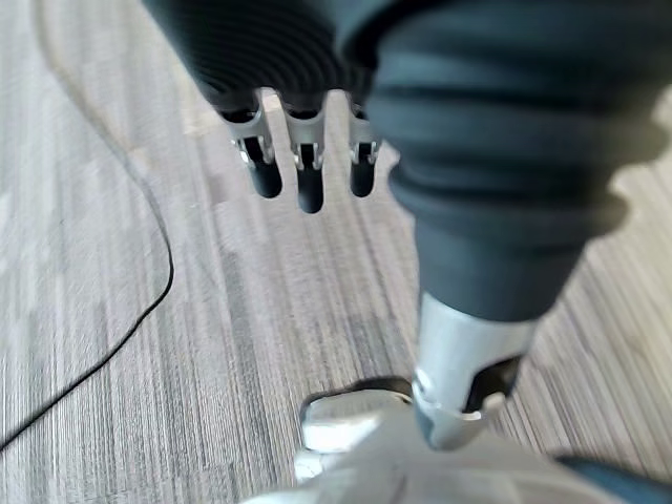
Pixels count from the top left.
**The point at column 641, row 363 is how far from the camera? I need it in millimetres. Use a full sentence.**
The estimated depth of the point at column 641, row 363 from the camera is 518 millimetres.

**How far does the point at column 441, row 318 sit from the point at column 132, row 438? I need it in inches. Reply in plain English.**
Straight-line distance, the point at column 132, row 438 to the point at column 441, row 318: 24.8 inches.

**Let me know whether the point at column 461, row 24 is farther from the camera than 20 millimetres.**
yes

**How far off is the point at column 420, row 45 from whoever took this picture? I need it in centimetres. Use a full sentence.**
Measured from the camera, the point at column 420, row 45 is 4.7 centimetres away.

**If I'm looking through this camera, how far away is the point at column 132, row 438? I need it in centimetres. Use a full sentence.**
The point at column 132, row 438 sits 50.8 centimetres from the camera.

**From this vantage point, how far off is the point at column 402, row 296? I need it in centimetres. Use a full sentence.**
In this image, the depth of the point at column 402, row 296 is roughly 56.2 centimetres.

